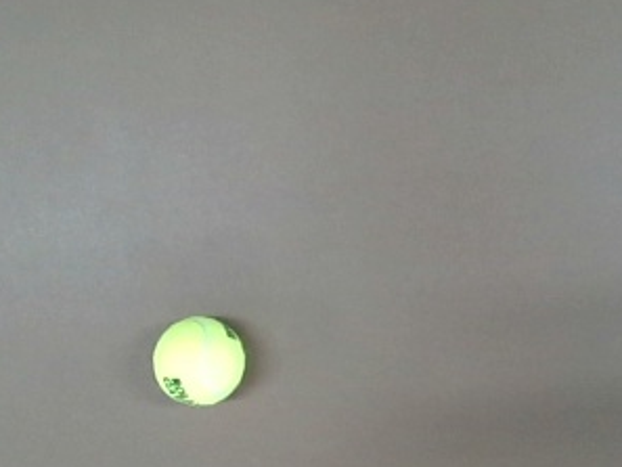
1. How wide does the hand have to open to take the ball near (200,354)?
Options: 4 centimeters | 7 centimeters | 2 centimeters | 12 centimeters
7 centimeters
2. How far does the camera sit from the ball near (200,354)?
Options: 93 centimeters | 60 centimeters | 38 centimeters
60 centimeters
